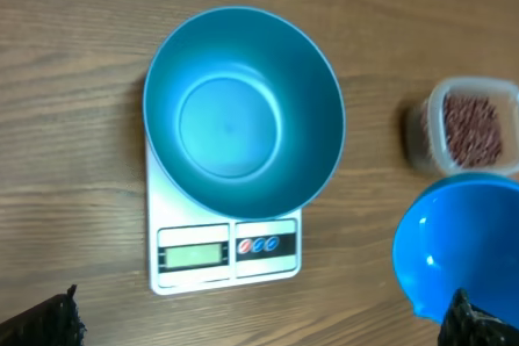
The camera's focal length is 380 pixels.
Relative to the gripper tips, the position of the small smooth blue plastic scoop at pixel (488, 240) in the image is higher.
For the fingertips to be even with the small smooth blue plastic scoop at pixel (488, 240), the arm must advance 0.114 m.
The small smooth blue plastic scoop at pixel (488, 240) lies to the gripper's right.
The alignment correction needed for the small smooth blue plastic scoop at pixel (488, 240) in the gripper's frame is 0.132 m right and 0.056 m down.
